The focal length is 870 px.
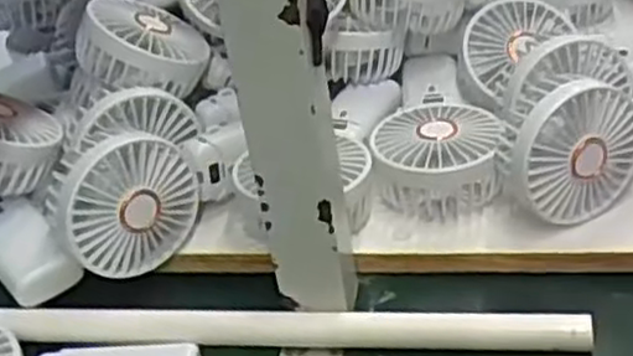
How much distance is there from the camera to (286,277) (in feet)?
1.625

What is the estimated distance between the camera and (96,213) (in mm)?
511

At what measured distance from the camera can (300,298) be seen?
0.502m

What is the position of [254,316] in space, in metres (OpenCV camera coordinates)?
(-0.035, 0.080, 0.507)

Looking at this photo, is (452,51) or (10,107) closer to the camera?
(10,107)

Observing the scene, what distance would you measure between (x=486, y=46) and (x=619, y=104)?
5.08 inches

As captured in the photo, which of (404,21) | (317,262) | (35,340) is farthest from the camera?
(404,21)

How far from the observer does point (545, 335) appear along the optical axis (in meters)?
0.470

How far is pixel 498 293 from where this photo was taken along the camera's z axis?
1.745 feet

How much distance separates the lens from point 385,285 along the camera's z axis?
0.545m

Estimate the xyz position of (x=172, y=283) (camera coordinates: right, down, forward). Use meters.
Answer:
(-0.091, 0.067, 0.564)

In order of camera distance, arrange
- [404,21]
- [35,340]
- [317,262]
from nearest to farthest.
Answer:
[317,262]
[35,340]
[404,21]

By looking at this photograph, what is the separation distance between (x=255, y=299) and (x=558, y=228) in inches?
7.36

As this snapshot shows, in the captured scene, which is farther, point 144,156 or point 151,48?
point 151,48

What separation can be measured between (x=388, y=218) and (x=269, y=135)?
5.88 inches

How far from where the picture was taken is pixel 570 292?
1.705 ft

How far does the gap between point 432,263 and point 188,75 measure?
0.207m

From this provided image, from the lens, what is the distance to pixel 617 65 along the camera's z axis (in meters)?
0.557

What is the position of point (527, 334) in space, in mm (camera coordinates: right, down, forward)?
(115, 85, 473)

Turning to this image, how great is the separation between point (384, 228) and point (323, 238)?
0.299 ft

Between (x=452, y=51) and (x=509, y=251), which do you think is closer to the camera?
(x=509, y=251)

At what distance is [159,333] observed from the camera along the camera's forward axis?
52.2 centimetres

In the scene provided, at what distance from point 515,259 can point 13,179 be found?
311mm
